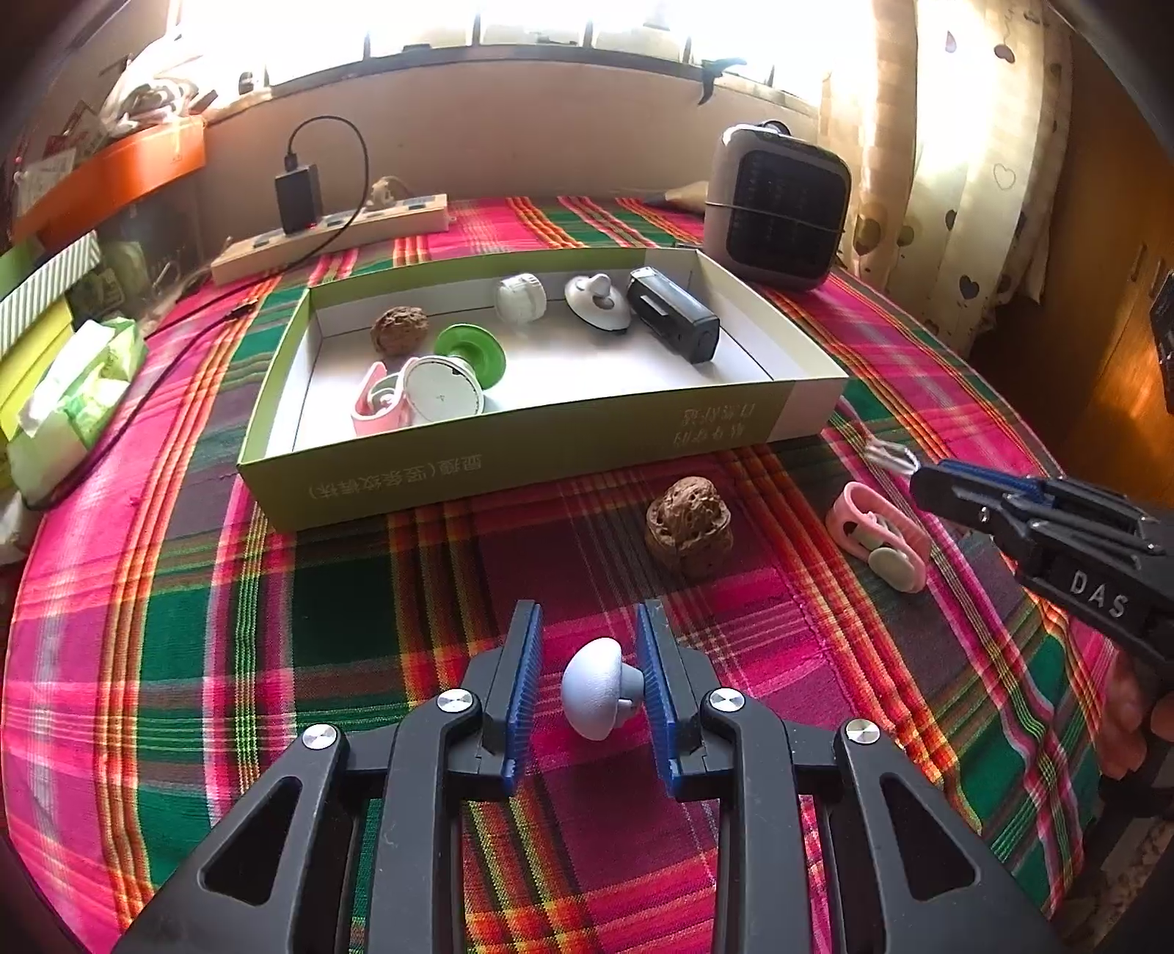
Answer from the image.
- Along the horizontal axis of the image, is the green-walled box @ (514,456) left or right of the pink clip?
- left
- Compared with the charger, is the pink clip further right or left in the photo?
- right
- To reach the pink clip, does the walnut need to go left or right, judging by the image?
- right
